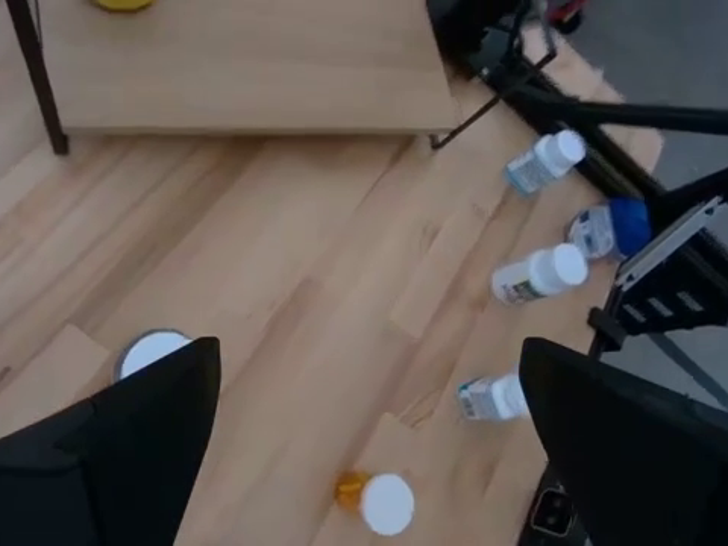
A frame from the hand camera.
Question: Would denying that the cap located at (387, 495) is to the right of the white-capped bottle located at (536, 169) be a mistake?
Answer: no

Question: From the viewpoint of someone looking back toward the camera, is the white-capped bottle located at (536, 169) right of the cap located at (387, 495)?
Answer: no

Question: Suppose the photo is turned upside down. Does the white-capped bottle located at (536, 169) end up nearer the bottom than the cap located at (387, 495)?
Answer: yes

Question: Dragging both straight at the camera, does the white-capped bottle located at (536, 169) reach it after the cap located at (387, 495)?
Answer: yes

